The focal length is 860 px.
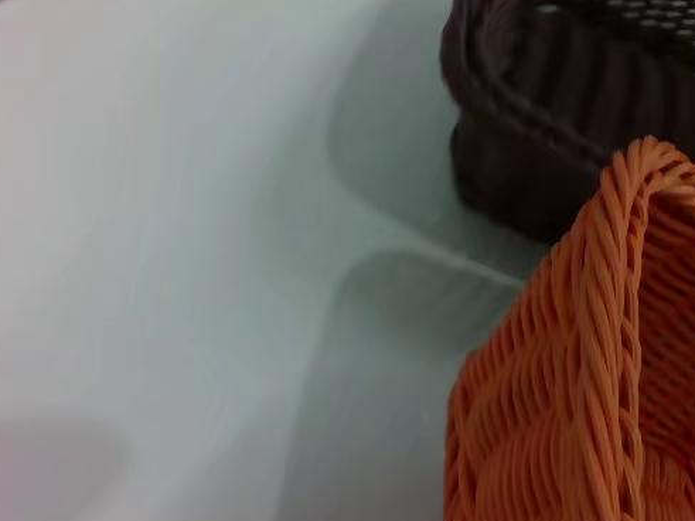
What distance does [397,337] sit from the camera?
0.367 meters

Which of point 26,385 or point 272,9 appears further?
point 272,9

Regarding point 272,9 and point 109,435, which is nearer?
point 109,435

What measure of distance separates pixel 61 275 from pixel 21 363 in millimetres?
41

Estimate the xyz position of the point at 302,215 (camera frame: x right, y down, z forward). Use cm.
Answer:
(-2.1, -2.1, 39.9)

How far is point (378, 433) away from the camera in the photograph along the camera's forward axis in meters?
0.342

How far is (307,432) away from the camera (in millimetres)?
336

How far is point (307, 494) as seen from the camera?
0.322 metres

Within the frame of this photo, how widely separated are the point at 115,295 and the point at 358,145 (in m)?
0.149

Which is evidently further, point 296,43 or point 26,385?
point 296,43

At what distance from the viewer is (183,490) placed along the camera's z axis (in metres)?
0.313

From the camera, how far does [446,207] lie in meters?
0.421

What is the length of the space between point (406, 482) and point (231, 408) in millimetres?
74

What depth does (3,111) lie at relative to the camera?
392 mm

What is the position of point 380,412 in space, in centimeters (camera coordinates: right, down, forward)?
(1.3, 6.2, 34.7)

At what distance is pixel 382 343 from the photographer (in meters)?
0.364

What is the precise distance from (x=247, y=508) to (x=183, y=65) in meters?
0.222

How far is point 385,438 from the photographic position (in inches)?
13.45

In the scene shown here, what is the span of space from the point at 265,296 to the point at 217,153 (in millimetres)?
80

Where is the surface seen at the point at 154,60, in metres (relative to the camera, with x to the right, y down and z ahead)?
(-0.093, -0.097, 0.425)

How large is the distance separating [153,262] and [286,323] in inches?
2.40
